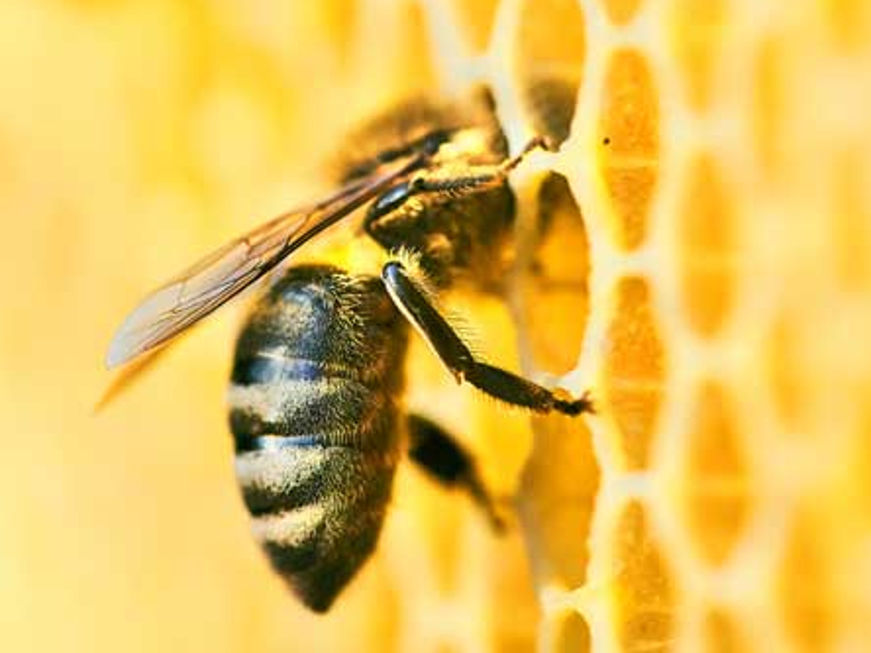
Query: Camera distance of the bee at (358, 330)?
1: 12 cm
2: 7 cm
Result: 2
Query: The point at (599, 410) is less than 3 cm from camera, true?
1: No
2: Yes
Result: 1
Query: Can you tell how far the point at (628, 363) is from the camera?
1: 13 cm
2: 7 cm
3: 57 cm
4: 28 cm
Result: 2
Query: More than 4 cm between the camera and the point at (359, 361)?
1: Yes
2: No
Result: 1
Query: How far is the point at (281, 401) from where the picture was taken?
1: 4 cm
2: 7 cm
3: 10 cm
Result: 2
